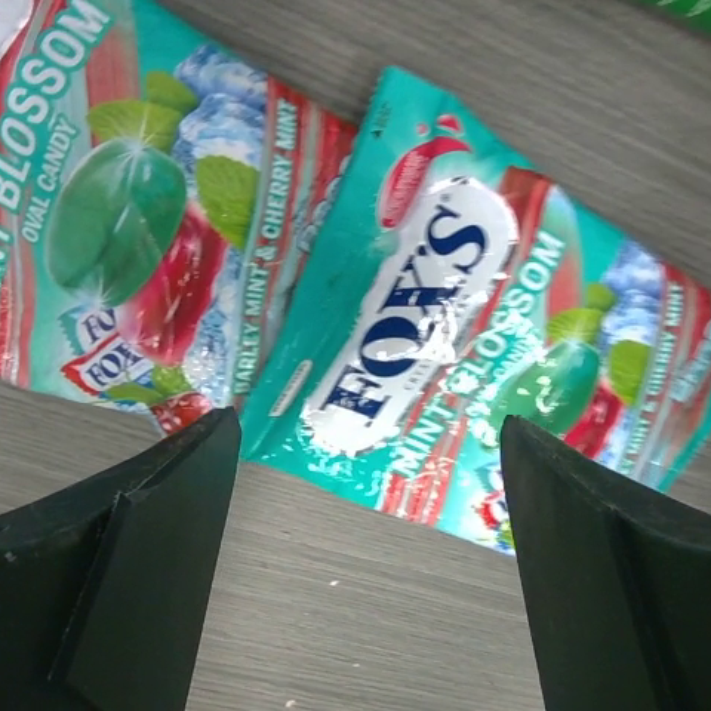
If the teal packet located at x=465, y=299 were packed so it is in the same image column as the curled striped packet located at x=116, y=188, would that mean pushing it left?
Yes.
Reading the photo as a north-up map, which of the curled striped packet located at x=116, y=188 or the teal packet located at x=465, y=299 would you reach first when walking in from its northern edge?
The curled striped packet.
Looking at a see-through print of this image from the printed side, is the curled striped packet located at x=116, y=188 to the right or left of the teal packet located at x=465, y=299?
Left.
